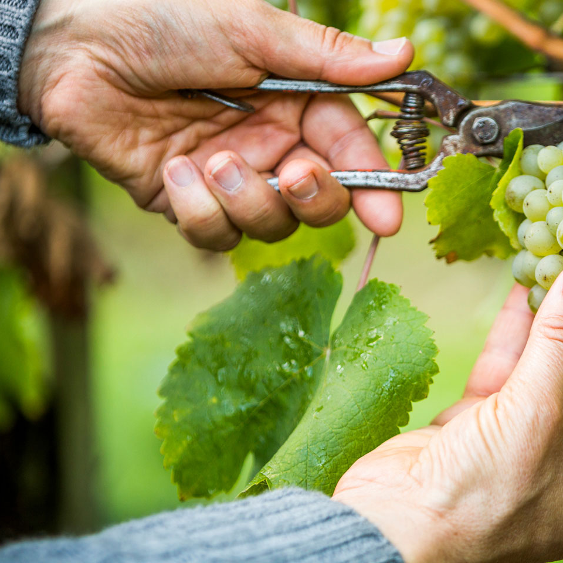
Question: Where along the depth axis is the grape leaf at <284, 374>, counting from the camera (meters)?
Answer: 0.419 meters

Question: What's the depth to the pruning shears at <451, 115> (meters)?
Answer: 0.407 meters

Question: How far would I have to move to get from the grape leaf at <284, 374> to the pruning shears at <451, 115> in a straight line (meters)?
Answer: 0.136 meters

